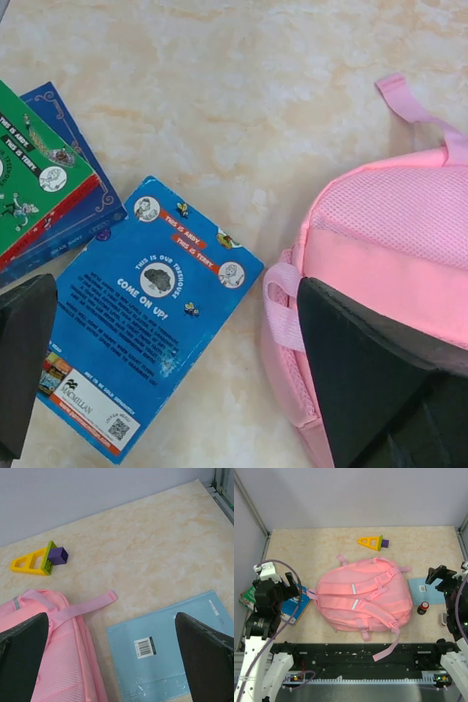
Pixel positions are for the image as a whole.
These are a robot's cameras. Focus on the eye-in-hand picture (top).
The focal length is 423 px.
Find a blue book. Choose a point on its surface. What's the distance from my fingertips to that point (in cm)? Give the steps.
Where the fingertips would meet: pixel (173, 289), depth ≈ 14.9 cm
Blue book: pixel (142, 312), depth ≈ 34.1 cm
Forward = object depth - fingertip depth = 34.1 - 14.9 = 19.2 cm
Right of the fingertips ≈ -2.5 cm
Down from the fingertips ≈ 4.4 cm
Straight-line distance = √(forward² + right² + down²) = √(19.2² + (-2.5)² + 4.4²) = 19.9 cm
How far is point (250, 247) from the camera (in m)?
0.386
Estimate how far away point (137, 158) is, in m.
0.405
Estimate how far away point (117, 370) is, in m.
0.327
